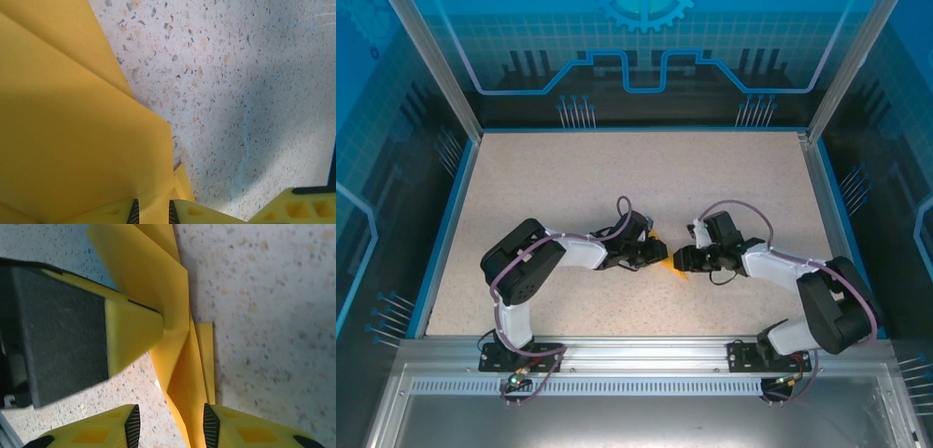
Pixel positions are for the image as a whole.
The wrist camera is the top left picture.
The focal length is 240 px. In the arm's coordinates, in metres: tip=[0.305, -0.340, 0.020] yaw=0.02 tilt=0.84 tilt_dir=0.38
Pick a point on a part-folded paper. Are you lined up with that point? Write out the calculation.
Part-folded paper: at (46, 117)
Spot straight below the gripper: (142, 204)
Offset right in the image ~ -0.035 m
Offset up in the image ~ 0.041 m
Image right, in the arm's axes = (cos(yaw), sin(yaw)) = (cos(0.02), sin(0.02)) = (1.000, 0.020)
Image up, in the arm's axes = (-sin(yaw), cos(yaw)) = (-0.020, 1.000)
Move = offset right * image right + offset up * image up = -0.035 * (1.000, 0.020) + 0.041 * (-0.020, 1.000) = (-0.036, 0.040) m
Goal = tip + move = (0.305, -0.340) + (-0.036, 0.040) = (0.269, -0.300) m
Distance to move = sqrt((-0.036)**2 + 0.040**2) = 0.054 m
Lined up (within 0.02 m)? 0.054 >= 0.02, so no
